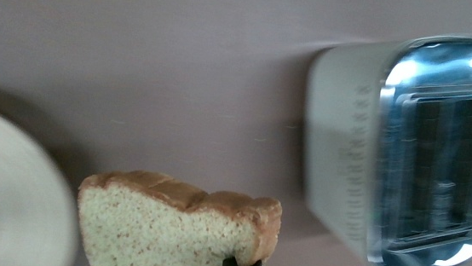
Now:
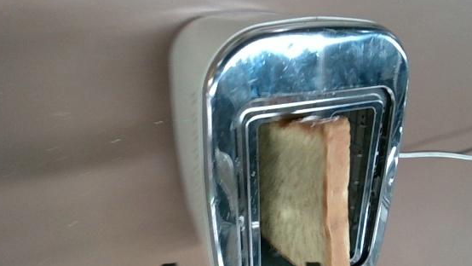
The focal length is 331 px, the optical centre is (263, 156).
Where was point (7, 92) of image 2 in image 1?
[192, 100]
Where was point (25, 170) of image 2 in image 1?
[191, 162]
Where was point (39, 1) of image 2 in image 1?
[224, 35]
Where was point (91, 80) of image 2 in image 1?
[248, 93]
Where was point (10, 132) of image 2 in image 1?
[188, 131]
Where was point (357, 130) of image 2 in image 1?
out of view
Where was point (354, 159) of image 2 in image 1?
out of view
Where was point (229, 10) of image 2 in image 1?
[347, 43]
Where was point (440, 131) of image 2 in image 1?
out of view
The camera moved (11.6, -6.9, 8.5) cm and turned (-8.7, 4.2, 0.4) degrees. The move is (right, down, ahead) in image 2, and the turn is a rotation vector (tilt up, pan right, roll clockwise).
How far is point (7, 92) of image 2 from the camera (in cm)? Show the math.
In image 1: (192, 100)
Lens distortion: small
With the camera's turn undone = (192, 100) rotated by (8.7, -4.2, -0.4) degrees = (162, 45)
Shift in x = 162 - 7 = 155 px
Pixels from centre = 162 - 263 = -101 px
Depth = (focal length × move right - pixels from centre × move ahead) / shift = (331 × 11.6 - (-101) × 8.5) / 155 = (3839.6 - (-858.5)) / 155 = 4698.1 / 155 = 30.3 cm
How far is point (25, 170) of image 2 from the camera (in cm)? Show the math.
In image 1: (191, 162)
Lens distortion: small
With the camera's turn undone = (191, 162) rotated by (8.7, -4.2, -0.4) degrees = (164, 112)
Shift in x = 164 - 25 = 139 px
Pixels from centre = 164 - 263 = -99 px
Depth = (focal length × move right - pixels from centre × move ahead) / shift = (331 × 11.6 - (-99) × 8.5) / 139 = (3839.6 - (-841.5)) / 139 = 4681.1 / 139 = 33.7 cm
